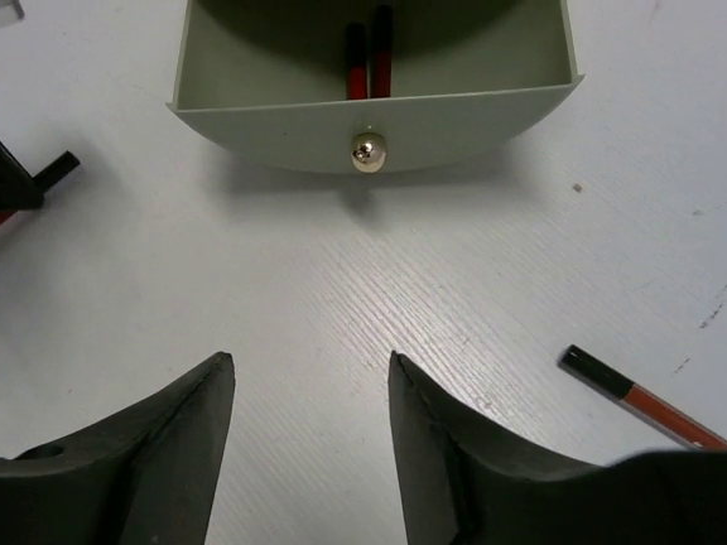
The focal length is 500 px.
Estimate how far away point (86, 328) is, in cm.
34.7
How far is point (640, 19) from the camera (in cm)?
35.6
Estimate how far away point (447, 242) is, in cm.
32.9
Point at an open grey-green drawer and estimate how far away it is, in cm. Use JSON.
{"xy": [470, 115], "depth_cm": 26.5}
